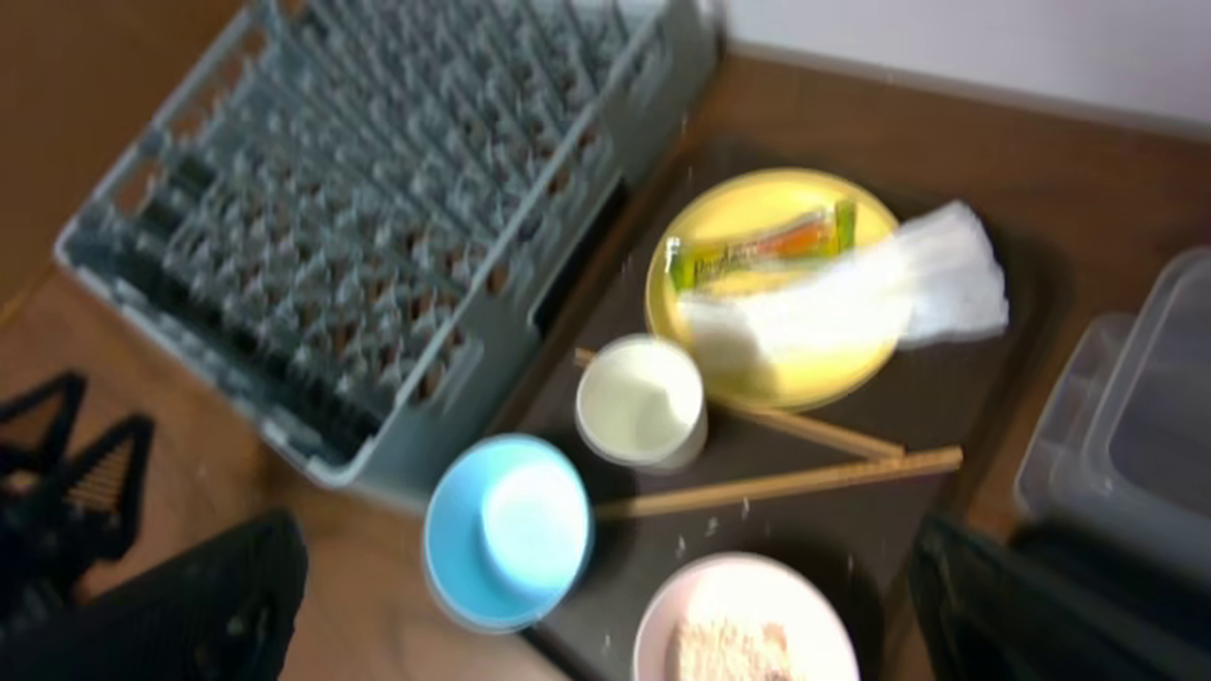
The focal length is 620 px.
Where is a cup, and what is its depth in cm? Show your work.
Location: (640, 394)
Edges: (641, 335), (641, 468)
Size in the image = 468 - 335 = 133 px
True size ~ 8.1 cm
Depth = focal length * true size / size in the image = 620 * 8.1 / 133 = 37.8 cm
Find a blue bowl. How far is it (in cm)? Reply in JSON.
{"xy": [511, 517], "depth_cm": 45.0}
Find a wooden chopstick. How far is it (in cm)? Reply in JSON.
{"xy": [856, 443], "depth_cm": 39.8}
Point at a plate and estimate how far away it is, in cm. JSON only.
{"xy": [767, 197], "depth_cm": 46.6}
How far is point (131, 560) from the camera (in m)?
0.55
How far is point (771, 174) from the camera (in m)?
0.47
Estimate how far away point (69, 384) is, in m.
0.42
